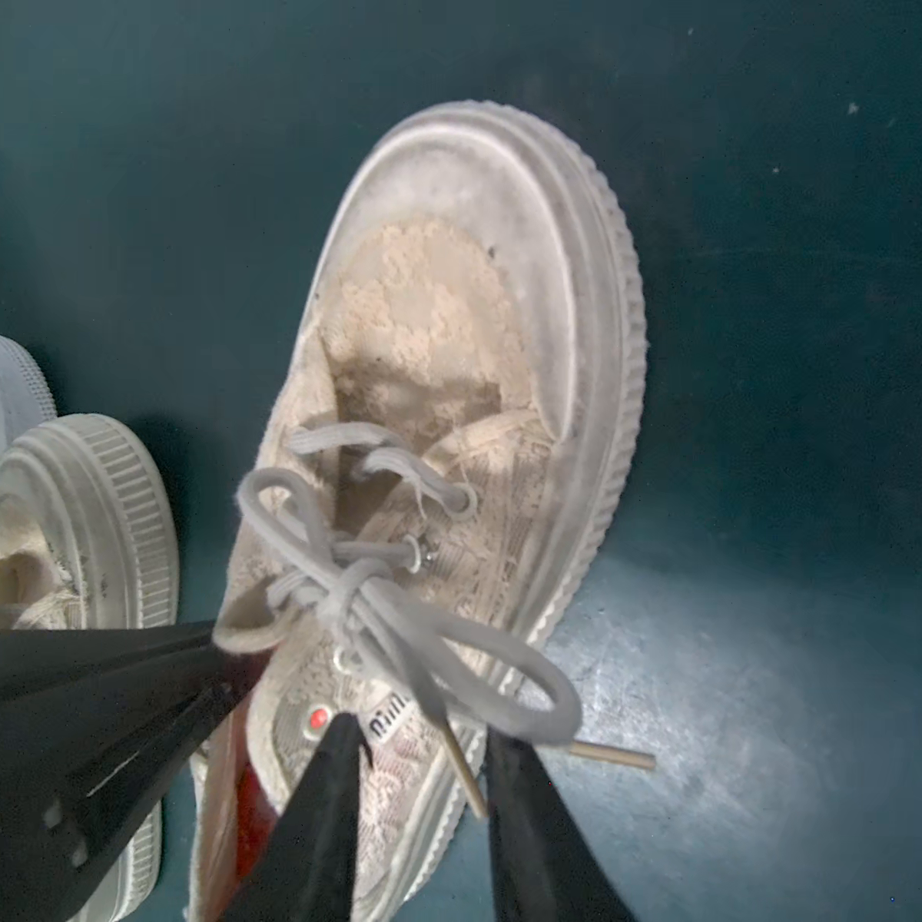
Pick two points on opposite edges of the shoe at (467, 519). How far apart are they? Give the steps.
Physical size ~ 9.4 cm
Edge pixels: (248, 476), (598, 546)
Size in the image = sqrt((598 - 248)**2 + (546 - 476)**2) = 357 px
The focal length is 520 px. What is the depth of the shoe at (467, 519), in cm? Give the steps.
Depth = focal length * physical size / size in the image = 520 * 9.4 / 357 = 13.7 cm
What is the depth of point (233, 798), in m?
0.15
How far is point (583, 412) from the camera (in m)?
0.13
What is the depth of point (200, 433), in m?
0.24
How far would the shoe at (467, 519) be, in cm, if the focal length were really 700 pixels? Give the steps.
Depth = focal length * physical size / size in the image = 700 * 9.4 / 357 = 18.4 cm
